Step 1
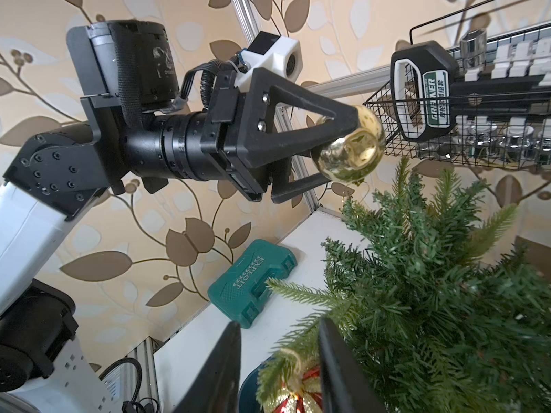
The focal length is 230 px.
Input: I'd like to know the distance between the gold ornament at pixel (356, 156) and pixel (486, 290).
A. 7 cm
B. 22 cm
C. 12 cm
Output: C
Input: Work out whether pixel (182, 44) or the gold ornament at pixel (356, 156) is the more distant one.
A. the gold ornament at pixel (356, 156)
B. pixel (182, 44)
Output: B
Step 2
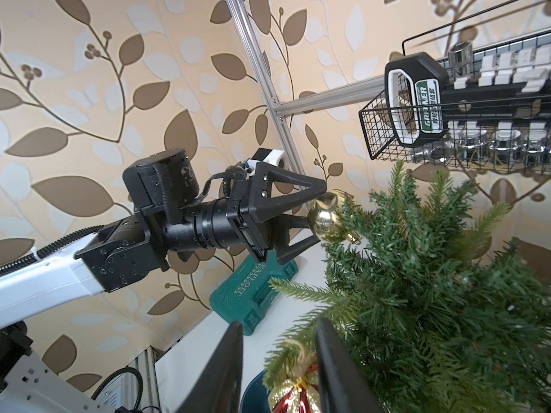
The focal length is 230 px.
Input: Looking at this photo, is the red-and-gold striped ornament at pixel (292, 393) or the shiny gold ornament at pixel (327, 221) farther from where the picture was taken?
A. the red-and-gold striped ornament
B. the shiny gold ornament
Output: B
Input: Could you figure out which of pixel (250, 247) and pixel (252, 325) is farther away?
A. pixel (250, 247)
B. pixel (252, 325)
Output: B
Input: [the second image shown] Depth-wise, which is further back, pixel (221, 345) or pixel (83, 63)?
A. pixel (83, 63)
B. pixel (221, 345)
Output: A
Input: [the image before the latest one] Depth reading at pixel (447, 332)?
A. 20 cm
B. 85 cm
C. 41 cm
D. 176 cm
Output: A
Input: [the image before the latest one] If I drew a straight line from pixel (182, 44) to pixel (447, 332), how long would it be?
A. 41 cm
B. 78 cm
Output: B
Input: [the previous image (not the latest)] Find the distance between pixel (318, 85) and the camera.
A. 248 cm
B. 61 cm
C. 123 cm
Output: B
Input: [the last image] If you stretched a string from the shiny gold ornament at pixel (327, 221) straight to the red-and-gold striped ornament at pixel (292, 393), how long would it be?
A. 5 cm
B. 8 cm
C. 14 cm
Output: C
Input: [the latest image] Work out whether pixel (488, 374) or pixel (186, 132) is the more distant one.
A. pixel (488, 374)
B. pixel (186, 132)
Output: B
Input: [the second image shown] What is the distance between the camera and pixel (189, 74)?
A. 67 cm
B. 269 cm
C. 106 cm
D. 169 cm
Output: A
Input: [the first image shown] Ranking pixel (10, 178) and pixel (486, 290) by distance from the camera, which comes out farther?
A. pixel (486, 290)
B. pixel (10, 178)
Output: B
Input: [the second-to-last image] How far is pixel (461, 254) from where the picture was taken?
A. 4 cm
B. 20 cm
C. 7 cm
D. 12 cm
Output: B
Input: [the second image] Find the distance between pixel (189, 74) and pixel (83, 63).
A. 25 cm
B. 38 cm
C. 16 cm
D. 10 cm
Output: A
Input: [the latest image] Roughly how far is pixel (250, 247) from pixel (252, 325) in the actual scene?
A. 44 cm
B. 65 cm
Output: A
